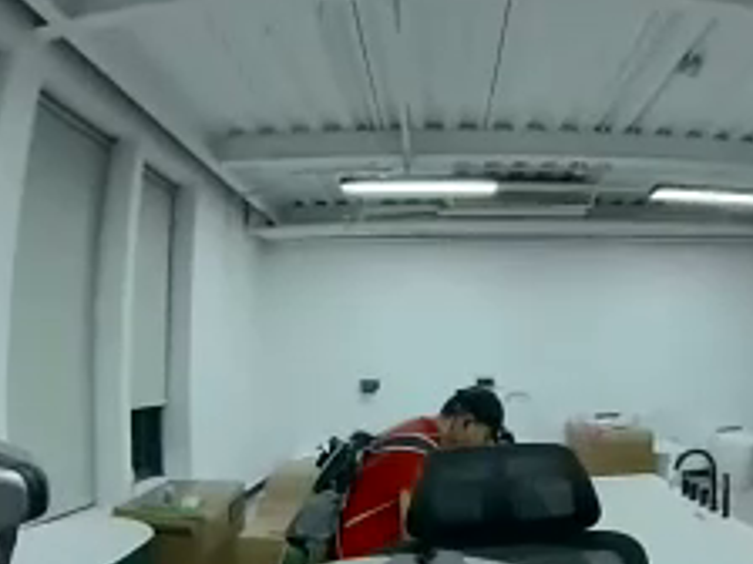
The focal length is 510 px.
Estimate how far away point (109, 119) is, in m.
2.57
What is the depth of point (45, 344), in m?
2.27
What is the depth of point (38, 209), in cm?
221.9
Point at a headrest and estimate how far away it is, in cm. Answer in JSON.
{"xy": [499, 495], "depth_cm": 94.7}
